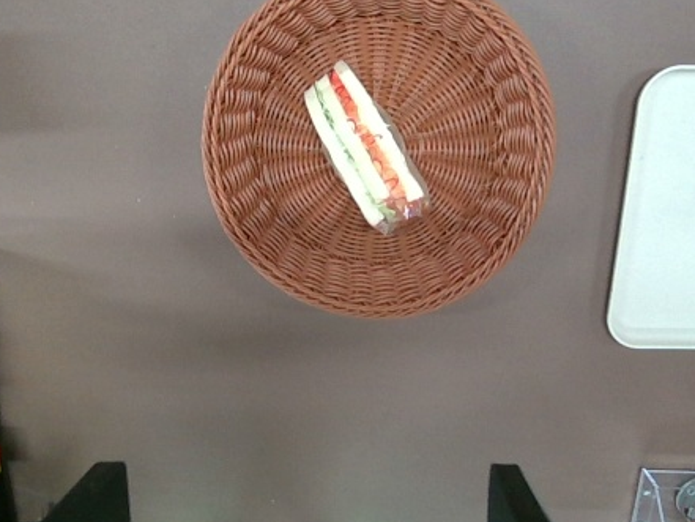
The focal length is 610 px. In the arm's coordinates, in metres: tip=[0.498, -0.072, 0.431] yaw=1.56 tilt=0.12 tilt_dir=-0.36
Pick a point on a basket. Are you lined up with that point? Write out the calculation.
Basket: pixel (437, 54)
Going straight down, the gripper lands at: (360, 209)
Offset right in the image ≈ 0.067 m
Offset up in the image ≈ 0.133 m
Image right, in the arm's axes = (cos(yaw), sin(yaw)) = (cos(1.56), sin(1.56)) = (0.011, 1.000)
Image up, in the arm's axes = (-sin(yaw), cos(yaw)) = (-1.000, 0.011)
Move = offset right × image right + offset up × image up = 0.067 × (0.011, 1.000) + 0.133 × (-1.000, 0.011) = (-0.132, 0.068) m
Target = tip + move = (0.498, -0.072) + (-0.132, 0.068) = (0.366, -0.004) m
Distance to move = √((-0.132)² + 0.068²) = 0.148 m
Lined up (within 0.02 m)? 0.148 ≥ 0.02, so no
